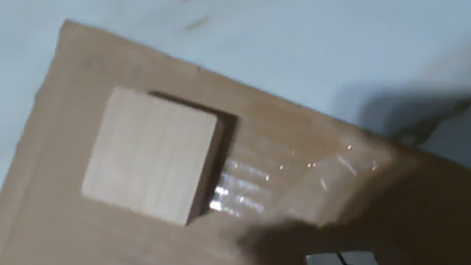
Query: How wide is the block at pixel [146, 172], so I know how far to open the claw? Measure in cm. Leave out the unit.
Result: 5.1
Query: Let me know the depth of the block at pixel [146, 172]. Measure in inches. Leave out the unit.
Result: 9.3
